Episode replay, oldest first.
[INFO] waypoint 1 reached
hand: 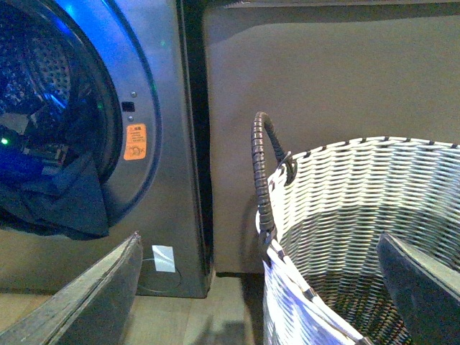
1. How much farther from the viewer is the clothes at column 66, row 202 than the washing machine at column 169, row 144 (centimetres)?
roughly 7.4 centimetres
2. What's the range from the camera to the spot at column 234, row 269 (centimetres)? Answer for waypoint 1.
roughly 62.4 centimetres
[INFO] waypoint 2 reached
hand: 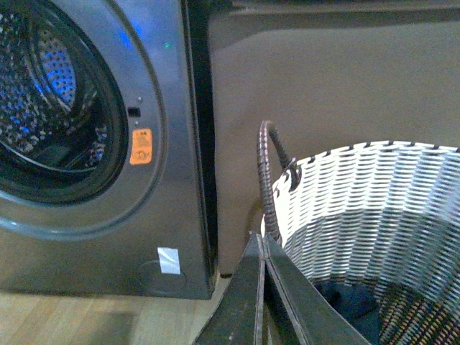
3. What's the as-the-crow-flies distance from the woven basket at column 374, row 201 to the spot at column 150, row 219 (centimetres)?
roughly 39.9 centimetres
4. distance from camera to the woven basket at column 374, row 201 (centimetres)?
roughly 47.5 centimetres
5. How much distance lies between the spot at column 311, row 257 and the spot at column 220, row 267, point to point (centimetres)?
roughly 22.1 centimetres
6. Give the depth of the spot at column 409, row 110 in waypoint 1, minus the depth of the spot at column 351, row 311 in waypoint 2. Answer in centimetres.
-12.1 centimetres
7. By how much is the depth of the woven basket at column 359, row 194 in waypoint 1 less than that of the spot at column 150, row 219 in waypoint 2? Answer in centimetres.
7.2 centimetres
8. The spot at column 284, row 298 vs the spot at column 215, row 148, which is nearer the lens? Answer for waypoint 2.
the spot at column 284, row 298
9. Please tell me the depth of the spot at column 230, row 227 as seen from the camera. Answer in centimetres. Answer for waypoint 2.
roughly 56.1 centimetres
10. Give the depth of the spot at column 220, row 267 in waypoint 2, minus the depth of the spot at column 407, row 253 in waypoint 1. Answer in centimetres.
54.9 centimetres
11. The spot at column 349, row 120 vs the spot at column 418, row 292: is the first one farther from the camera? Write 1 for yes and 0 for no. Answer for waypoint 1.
1
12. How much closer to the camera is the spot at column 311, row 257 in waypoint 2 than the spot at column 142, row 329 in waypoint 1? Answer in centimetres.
10.8 centimetres
